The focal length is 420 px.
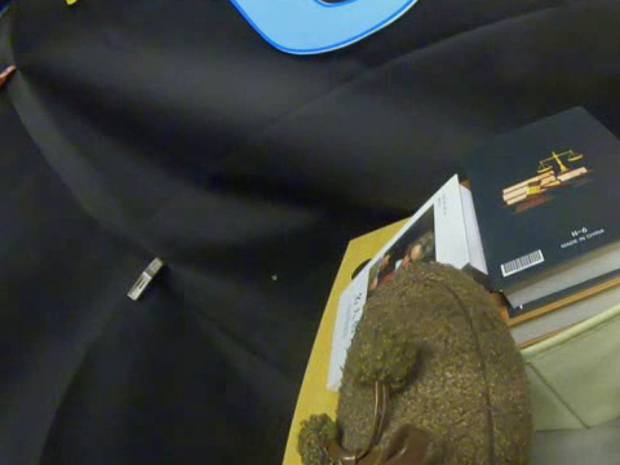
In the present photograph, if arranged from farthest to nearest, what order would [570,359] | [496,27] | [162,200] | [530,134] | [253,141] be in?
[162,200], [253,141], [496,27], [530,134], [570,359]

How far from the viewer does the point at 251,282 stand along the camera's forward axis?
3.230 feet

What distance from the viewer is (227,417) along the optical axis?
0.89 m

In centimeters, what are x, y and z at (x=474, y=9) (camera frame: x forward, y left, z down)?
(51.7, -18.6, -38.6)

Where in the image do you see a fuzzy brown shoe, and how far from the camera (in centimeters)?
[423, 413], 11.3 centimeters

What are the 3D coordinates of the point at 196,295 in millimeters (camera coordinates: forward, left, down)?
(995, 281, 152)

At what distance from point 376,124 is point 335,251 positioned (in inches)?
12.76

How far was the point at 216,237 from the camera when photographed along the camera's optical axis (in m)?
0.92

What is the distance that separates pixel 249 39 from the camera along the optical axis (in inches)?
25.20

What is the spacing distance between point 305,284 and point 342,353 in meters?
0.46

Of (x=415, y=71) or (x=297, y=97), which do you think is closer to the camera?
(x=415, y=71)

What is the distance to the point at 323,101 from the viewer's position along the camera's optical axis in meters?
0.68

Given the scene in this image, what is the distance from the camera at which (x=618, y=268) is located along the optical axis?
10.28 inches

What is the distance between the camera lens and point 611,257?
0.841ft

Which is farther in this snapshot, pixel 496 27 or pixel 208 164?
pixel 208 164

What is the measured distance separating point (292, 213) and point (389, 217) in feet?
0.63

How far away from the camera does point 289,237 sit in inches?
35.11

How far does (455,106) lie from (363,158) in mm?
185
